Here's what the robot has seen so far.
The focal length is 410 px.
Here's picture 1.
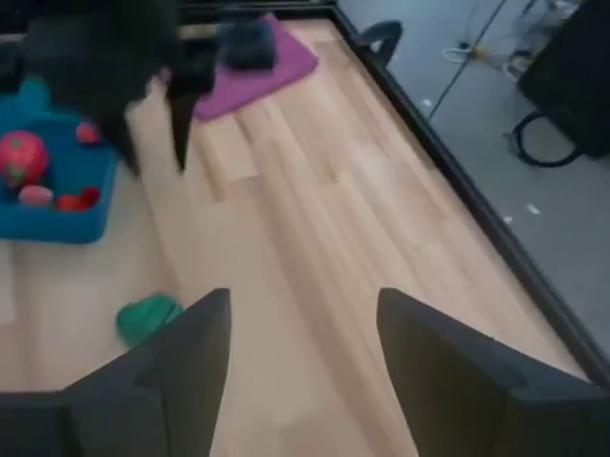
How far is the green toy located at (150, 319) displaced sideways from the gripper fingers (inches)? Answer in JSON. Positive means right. {"right_in": -4.4}
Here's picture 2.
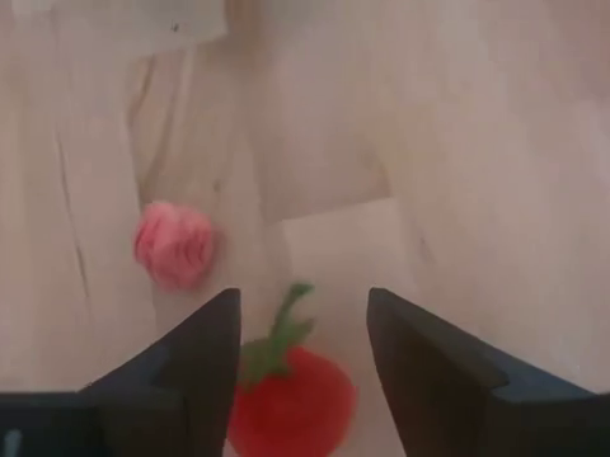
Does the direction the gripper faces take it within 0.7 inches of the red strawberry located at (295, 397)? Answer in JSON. {"result": false}
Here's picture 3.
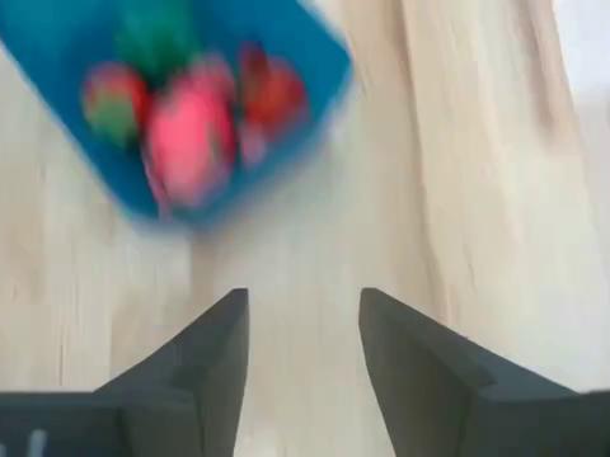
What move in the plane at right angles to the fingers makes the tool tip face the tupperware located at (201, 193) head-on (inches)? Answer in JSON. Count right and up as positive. {"right_in": -1.8, "up_in": 0.1}
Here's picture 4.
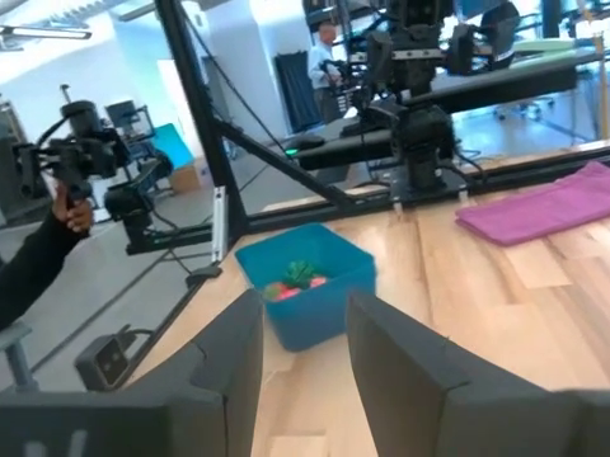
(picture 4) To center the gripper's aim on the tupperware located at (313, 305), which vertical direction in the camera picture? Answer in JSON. {"result": "down"}
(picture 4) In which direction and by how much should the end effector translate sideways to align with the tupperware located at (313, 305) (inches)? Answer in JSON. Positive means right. {"right_in": 1.2}
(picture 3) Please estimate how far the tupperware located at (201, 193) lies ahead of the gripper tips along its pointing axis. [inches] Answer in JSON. {"result_in": 3.9}
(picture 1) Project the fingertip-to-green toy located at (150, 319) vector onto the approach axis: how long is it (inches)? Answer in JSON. {"result_in": 7.9}
